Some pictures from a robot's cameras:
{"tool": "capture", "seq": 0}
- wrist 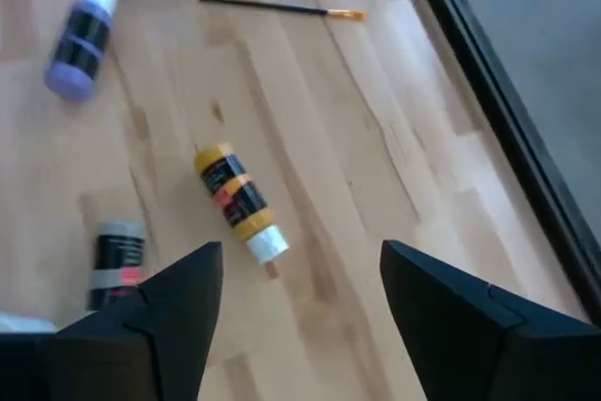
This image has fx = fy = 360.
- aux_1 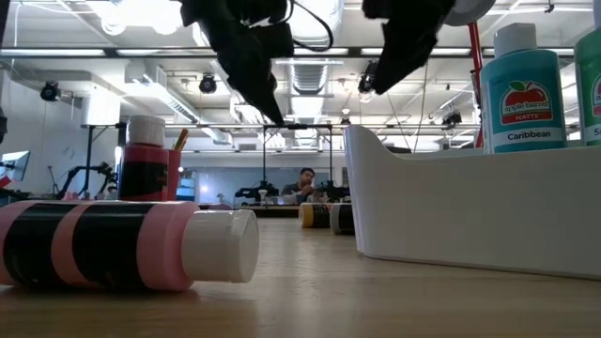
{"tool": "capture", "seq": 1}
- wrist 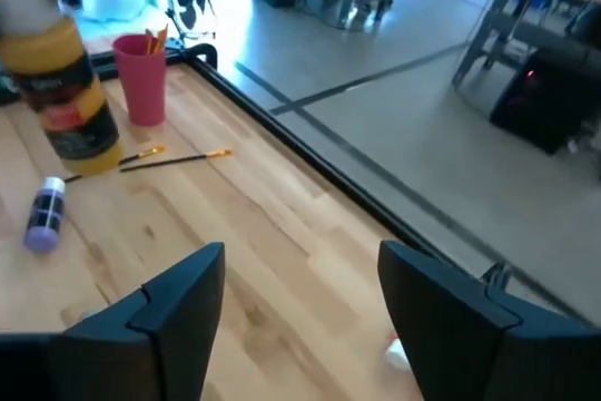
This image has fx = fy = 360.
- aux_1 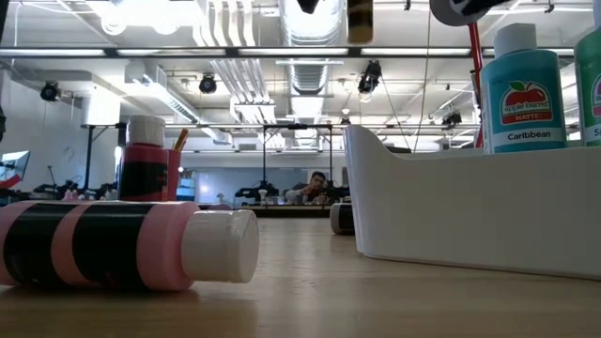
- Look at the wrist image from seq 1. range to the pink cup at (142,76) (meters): 0.544
